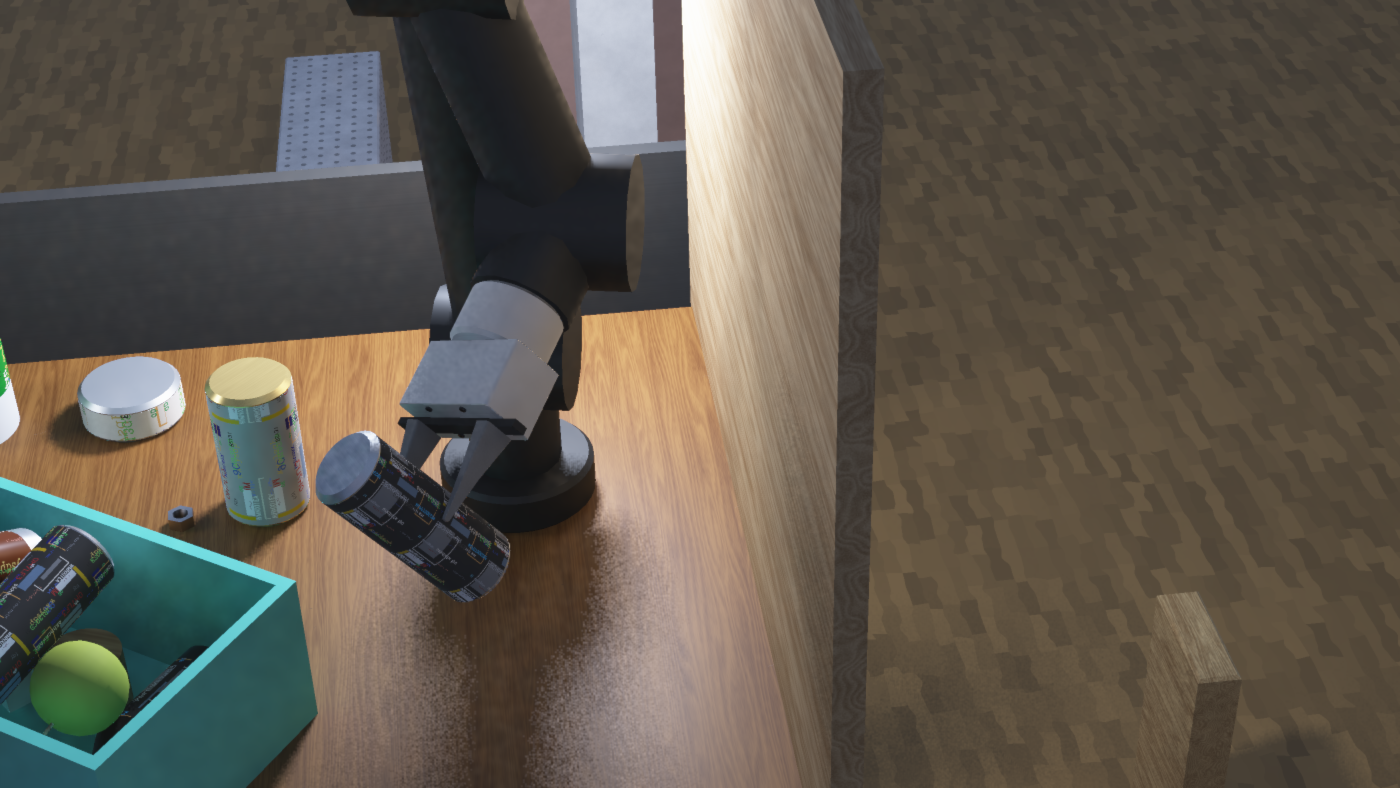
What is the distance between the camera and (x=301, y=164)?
359.3 cm

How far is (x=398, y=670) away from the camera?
1529mm

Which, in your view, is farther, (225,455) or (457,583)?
(225,455)

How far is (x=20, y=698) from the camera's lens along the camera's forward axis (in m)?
1.50

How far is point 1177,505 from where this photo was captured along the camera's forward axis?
319.8 centimetres

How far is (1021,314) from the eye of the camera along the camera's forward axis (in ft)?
11.97

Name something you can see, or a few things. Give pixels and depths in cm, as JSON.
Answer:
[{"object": "can", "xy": [411, 517], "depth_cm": 131.6}]

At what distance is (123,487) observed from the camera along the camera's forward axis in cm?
171.9

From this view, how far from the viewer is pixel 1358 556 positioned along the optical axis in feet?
10.13

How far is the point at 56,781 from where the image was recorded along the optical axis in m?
1.31

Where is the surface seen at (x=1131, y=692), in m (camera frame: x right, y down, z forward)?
(0.581, 0.402, 2.861)

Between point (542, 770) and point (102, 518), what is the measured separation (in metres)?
0.36

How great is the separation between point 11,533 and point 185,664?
15.1 centimetres

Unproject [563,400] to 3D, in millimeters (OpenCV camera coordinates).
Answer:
(-103, 5, 1599)

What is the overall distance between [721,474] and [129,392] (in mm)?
500

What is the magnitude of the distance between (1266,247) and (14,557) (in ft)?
9.27

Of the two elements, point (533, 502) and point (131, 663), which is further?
point (533, 502)
